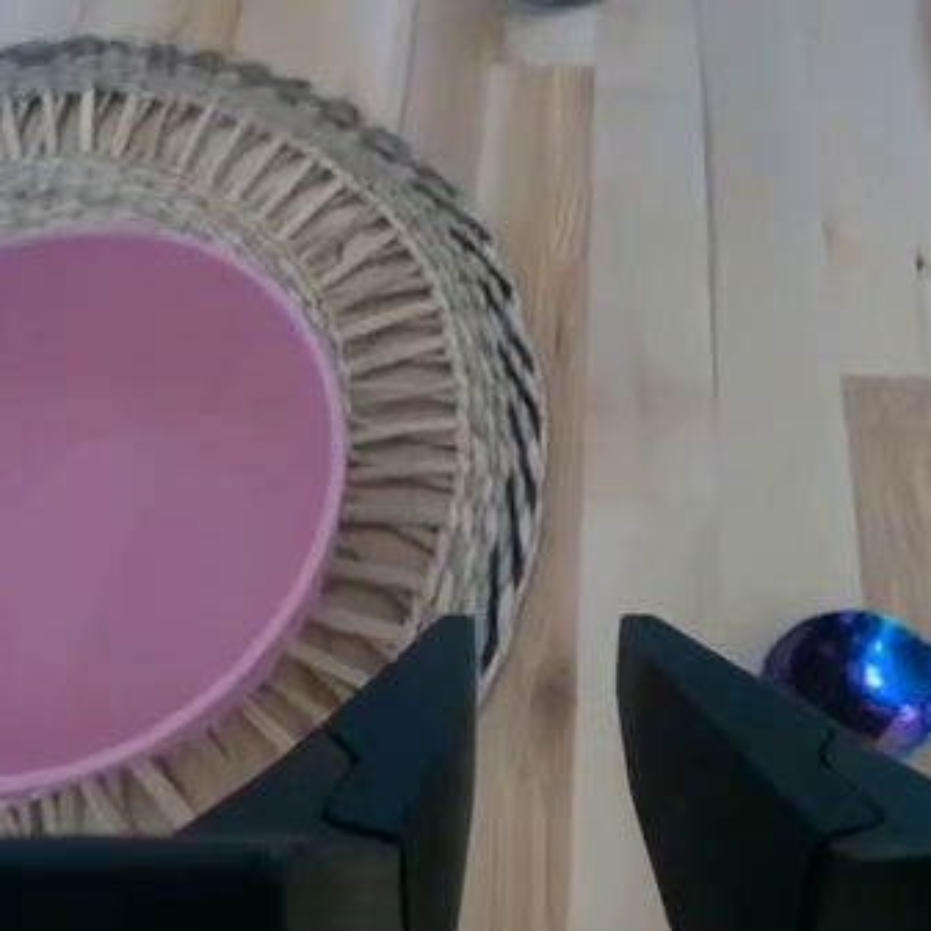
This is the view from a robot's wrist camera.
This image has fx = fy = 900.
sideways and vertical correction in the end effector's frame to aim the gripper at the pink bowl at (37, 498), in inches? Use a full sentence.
The sideways and vertical offset from the gripper's axis to the pink bowl at (37, 498) is 5.7 inches left and 1.5 inches down.
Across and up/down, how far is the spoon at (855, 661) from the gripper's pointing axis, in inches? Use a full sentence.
To center the spoon at (855, 661) on the tool axis, the gripper moves 3.8 inches right and 2.7 inches down.
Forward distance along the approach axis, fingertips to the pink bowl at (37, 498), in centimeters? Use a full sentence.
The axial distance from the jaws to the pink bowl at (37, 498) is 16.4 centimeters.
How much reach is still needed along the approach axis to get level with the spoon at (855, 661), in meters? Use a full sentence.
Along the tool axis, the spoon at (855, 661) sits beyond the tool tip by 0.121 meters.
